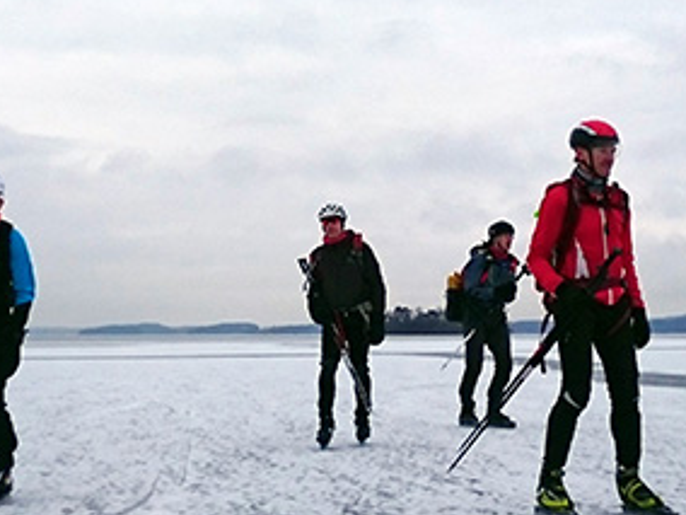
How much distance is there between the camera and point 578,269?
518cm

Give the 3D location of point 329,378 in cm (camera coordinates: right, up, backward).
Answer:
(-11, -102, -824)

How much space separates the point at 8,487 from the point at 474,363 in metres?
5.31

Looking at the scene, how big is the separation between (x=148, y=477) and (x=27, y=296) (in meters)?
1.50

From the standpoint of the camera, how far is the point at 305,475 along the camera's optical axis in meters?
6.57

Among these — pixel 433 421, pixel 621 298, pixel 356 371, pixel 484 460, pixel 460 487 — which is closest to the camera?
pixel 621 298

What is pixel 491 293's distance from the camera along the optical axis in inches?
373

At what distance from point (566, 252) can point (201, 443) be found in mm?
4139

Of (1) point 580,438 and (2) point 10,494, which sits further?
(1) point 580,438

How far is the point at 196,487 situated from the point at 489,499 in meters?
1.81

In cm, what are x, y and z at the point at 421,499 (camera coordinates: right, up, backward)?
(45, -140, -567)

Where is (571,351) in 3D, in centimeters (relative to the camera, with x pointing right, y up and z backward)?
(118, -49, -512)

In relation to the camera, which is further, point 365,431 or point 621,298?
point 365,431

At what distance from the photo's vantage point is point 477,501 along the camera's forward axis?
559 cm

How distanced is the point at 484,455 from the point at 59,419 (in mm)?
4862

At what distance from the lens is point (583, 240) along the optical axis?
5.16m

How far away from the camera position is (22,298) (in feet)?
19.0

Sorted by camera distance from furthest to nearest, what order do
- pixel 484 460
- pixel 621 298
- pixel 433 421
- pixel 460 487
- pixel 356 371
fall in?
pixel 433 421
pixel 356 371
pixel 484 460
pixel 460 487
pixel 621 298

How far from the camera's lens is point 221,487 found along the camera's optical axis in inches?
240

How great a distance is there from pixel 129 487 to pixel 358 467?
167 centimetres

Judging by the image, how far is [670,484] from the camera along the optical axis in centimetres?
617

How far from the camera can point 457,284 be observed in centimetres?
1002

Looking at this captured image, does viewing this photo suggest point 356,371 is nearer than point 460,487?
No
